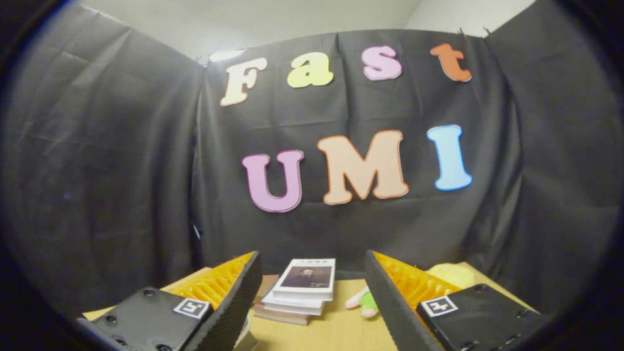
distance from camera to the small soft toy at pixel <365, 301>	47.6 centimeters
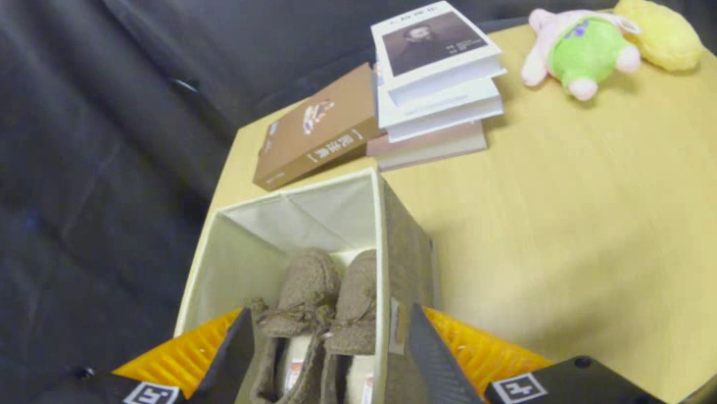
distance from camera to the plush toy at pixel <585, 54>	30.9 centimeters
